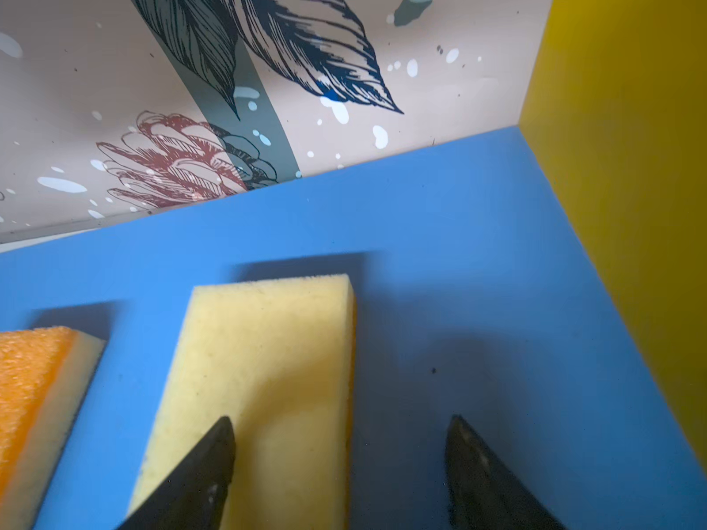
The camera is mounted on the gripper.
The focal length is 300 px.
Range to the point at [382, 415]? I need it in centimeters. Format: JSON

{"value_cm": 10.9}

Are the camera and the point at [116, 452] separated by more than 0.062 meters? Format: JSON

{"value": true}

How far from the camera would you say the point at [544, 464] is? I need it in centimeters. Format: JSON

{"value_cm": 9.4}

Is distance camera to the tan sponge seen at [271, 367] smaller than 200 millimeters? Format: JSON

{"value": true}

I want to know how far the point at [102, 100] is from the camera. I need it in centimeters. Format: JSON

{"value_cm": 32.6}

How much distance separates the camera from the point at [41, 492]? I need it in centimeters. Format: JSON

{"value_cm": 12.0}

